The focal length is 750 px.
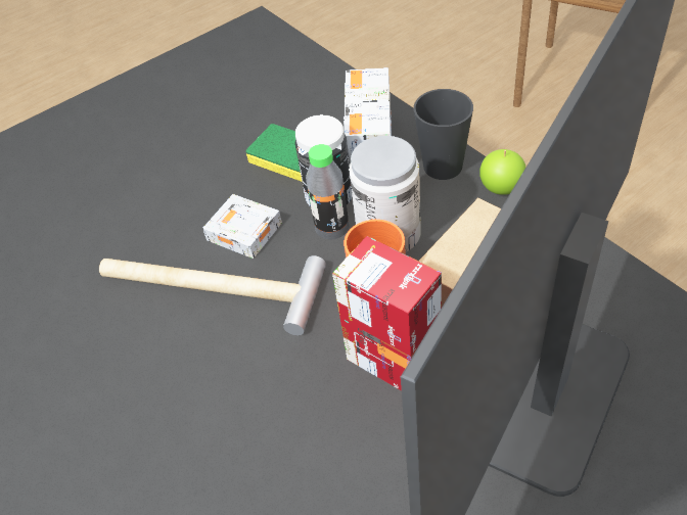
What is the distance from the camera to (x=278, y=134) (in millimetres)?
1165

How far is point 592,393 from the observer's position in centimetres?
84.3

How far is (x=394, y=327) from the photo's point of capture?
30.89 inches

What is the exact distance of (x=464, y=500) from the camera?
641 millimetres

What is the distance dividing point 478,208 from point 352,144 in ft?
0.666

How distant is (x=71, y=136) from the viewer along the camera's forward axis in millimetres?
1248

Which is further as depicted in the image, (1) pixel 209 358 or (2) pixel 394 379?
(1) pixel 209 358

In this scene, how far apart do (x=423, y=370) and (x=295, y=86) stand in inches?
38.83

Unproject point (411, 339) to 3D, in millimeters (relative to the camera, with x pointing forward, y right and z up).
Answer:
(785, 72, -87)

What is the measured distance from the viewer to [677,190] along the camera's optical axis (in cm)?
227.8

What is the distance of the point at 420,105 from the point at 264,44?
17.16 inches

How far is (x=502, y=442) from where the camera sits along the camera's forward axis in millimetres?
816

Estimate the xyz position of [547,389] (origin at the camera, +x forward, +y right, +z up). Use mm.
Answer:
(795, 220, -143)

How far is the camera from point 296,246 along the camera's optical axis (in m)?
1.045

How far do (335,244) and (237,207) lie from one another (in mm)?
151

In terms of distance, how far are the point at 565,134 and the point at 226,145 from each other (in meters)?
0.795

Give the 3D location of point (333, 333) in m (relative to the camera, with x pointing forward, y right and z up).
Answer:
(0.944, -0.012, -0.096)

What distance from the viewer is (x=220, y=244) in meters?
1.056

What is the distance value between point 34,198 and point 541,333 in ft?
2.664
